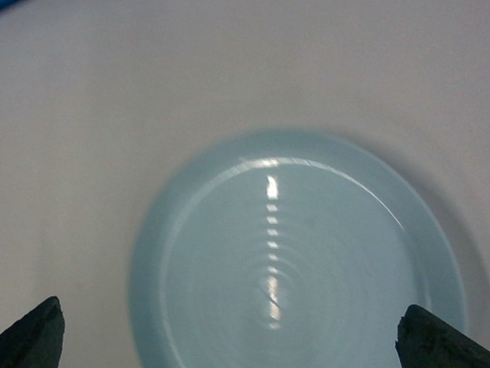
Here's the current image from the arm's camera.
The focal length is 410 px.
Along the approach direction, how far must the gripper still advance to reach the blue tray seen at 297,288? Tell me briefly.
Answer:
I'd say 4 inches.
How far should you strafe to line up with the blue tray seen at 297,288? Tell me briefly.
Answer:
My estimate is 2 inches right.
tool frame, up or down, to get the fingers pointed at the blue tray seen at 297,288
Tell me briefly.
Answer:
It's down in the gripper's frame.
